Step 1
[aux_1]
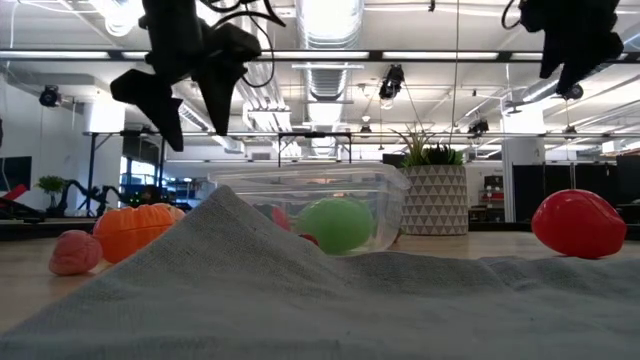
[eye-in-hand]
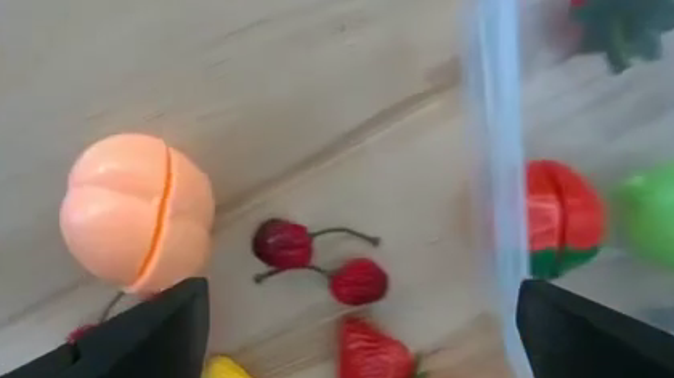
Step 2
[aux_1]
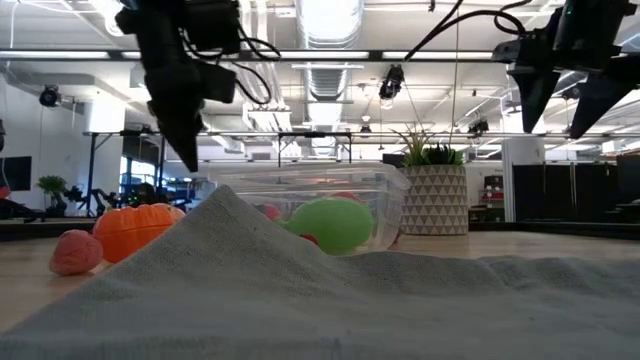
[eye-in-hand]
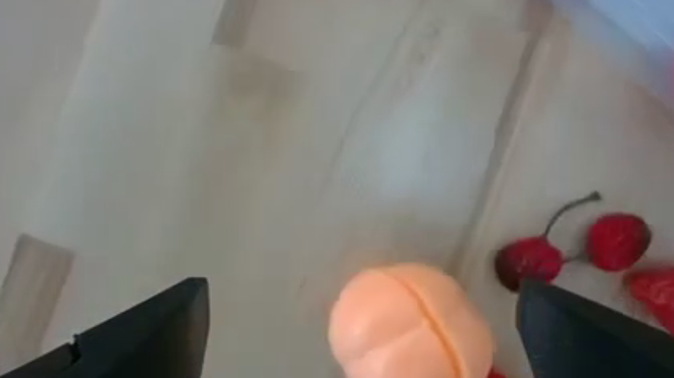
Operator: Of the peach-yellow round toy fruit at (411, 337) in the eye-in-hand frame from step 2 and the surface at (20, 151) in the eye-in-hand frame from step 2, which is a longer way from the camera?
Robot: Looks like the surface at (20, 151) in the eye-in-hand frame from step 2.
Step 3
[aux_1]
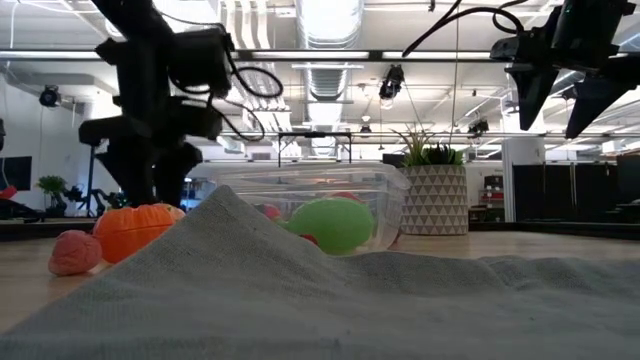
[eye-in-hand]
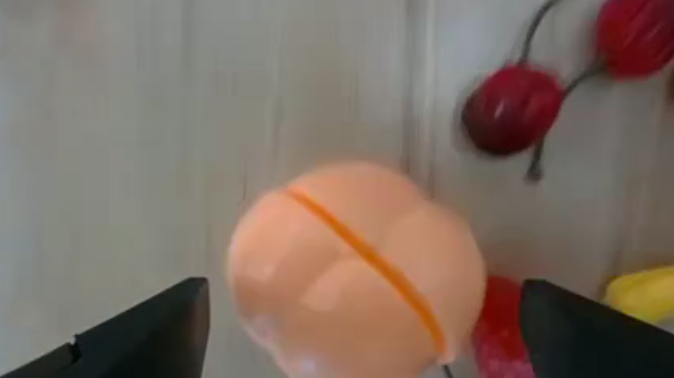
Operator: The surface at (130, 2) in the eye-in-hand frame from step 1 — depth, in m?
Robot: I'd estimate 0.196 meters.
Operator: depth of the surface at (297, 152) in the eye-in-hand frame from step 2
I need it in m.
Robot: Approximately 0.203 meters.
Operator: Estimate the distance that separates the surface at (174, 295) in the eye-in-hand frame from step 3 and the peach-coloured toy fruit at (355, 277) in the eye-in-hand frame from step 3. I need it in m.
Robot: Somewhere around 0.034 meters.
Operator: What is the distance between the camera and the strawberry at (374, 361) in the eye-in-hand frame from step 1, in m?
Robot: Maybe 0.207 meters.
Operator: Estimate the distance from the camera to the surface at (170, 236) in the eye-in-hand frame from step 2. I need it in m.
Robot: About 0.200 meters from the camera.
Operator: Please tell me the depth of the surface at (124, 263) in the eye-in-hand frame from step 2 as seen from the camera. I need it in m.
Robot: About 0.199 meters from the camera.
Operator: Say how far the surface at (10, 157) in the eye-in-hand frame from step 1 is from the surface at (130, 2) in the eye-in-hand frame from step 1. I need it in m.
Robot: I'd say 0.075 meters.
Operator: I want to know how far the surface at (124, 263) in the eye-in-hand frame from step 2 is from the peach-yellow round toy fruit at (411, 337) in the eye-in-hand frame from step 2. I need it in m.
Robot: Straight line: 0.114 meters.
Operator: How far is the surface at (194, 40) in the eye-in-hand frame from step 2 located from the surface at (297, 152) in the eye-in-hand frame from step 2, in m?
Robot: It's about 0.058 meters.
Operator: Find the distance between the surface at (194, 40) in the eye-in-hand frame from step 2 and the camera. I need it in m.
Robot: I'd estimate 0.199 meters.
